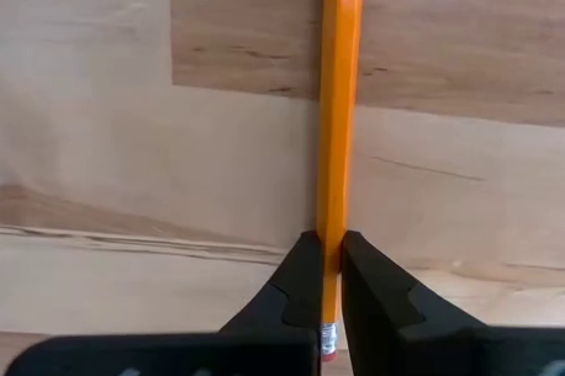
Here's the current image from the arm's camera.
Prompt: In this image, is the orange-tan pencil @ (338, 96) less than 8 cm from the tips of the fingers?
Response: yep

